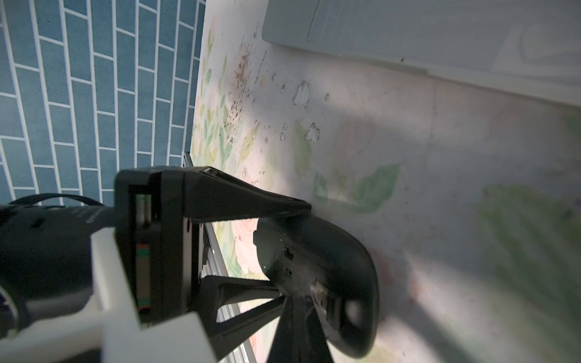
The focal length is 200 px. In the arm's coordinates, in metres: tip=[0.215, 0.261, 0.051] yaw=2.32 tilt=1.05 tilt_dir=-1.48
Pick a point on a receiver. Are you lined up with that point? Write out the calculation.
Receiver: at (317, 290)
Spot straight below the gripper: (326, 293)
Offset right in the image ~ -0.007 m
Offset up in the image ~ 0.000 m
Image right, in the arm's axes = (cos(yaw), sin(yaw)) = (cos(2.32), sin(2.32)) = (-0.681, 0.732)
Image up, in the arm's axes = (-sin(yaw), cos(yaw)) = (-0.732, -0.681)
Move = offset right * image right + offset up * image up = -0.007 * (-0.681, 0.732) + 0.000 * (-0.732, -0.681) = (0.005, -0.005) m
Goal = tip + move = (0.215, 0.261) + (0.005, -0.005) = (0.220, 0.256) m
Length of the move = sqrt(0.005**2 + (-0.005)**2) = 0.007 m
Lined up (within 0.02 m)? 0.007 < 0.02, so yes
